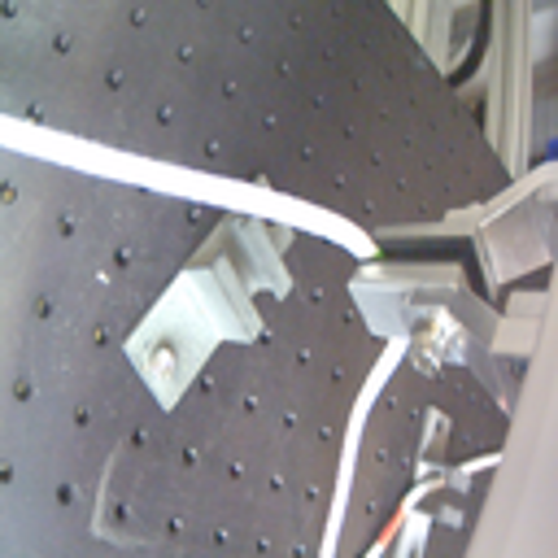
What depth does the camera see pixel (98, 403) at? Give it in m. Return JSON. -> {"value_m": 0.167}
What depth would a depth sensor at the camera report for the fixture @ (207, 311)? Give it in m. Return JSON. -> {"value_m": 0.194}
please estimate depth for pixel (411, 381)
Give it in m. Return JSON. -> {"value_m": 0.282}
